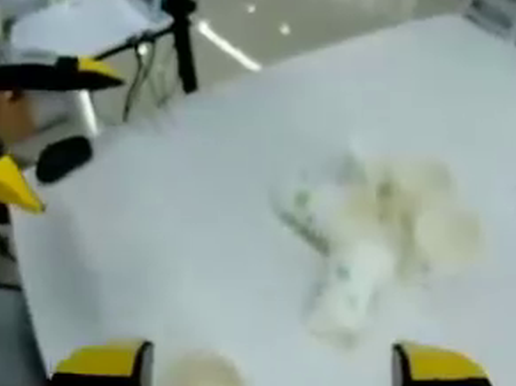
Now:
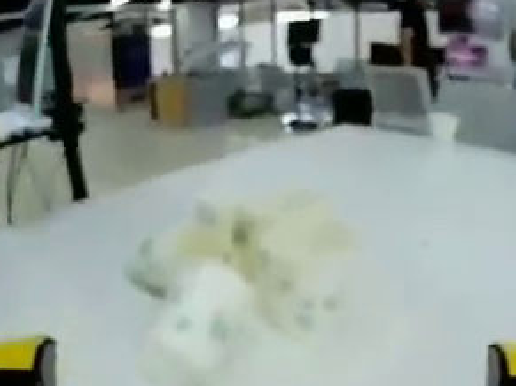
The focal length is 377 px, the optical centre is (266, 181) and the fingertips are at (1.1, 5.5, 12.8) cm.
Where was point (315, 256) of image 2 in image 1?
[455, 249]
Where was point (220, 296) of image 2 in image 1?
[376, 269]
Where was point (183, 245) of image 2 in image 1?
[344, 210]
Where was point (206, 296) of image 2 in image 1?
[367, 272]
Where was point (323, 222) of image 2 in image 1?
[462, 213]
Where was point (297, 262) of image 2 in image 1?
[439, 255]
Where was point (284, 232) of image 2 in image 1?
[431, 220]
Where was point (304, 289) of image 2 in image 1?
[439, 272]
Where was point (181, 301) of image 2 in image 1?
[350, 280]
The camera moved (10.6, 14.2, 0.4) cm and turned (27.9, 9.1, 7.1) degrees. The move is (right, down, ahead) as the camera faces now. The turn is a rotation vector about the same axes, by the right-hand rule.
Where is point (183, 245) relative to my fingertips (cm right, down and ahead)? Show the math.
Match in image 1: (344, 210)
Lens distortion: small
Without the rotation = (344, 210) rotated by (-27.9, -9.1, -7.1) degrees = (306, 407)
Parallax in y = 407 - 245 = 162 px
Pixels from centre = 407 - 181 = 226 px
Depth = (focal length × move down - pixels from centre × move ahead) / parallax = (377 × 14.2 - 226 × 0.4) / 162 = (5353.4 - 90.4) / 162 = 5263 / 162 = 32.5 cm
Right of the camera ≈ -7.4 cm
Down from the camera ≈ 5.6 cm
Offset = (right, down, depth) - fingertips = (-7.4, 5.6, 32.5) - (1.1, 5.5, 12.8) = (-8.5, 0.1, 19.7) cm
Would closing now pinch that exact spot? no
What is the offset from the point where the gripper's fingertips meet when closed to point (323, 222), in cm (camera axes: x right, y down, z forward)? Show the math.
Match in image 1: (462, 213)
Lens distortion: noticeable, but triangulation still works here
Without the rotation = (462, 213) rotated by (-27.9, -9.1, -7.1) degrees = (429, 387)
Parallax in y = 387 - 222 = 165 px
Pixels from centre = 387 - 181 = 206 px
Depth = (focal length × move down - pixels from centre × move ahead) / parallax = (377 × 14.2 - 206 × 0.4) / 165 = (5353.4 - 82.4) / 165 = 5271 / 165 = 31.9 cm
Right of the camera = (x - centre x) × depth / focal length = (323 - 266) × 31.9 / 377 = 4.8 cm
Down from the camera = (y - centre y) × depth / focal length = (222 - 181) × 31.9 / 377 = 3.5 cm
Offset = (right, down, depth) - fingertips = (4.8, 3.5, 31.9) - (1.1, 5.5, 12.8) = (3.7, -2.0, 19.1) cm
Would closing now pinch that exact spot? no
